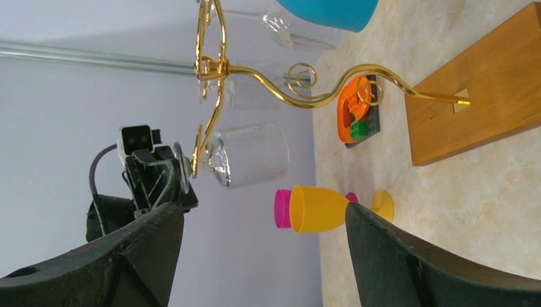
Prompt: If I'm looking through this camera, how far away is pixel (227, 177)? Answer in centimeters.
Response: 34.3 centimeters

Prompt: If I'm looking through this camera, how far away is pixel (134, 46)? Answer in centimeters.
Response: 91.6 centimeters

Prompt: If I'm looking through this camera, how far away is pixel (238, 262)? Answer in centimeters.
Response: 87.2 centimeters

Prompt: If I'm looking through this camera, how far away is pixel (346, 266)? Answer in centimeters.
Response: 71.5 centimeters

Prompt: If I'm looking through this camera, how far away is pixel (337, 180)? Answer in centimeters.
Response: 80.0 centimeters

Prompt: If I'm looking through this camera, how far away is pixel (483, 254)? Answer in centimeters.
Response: 38.1 centimeters

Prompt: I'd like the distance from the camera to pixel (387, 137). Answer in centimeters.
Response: 59.9 centimeters

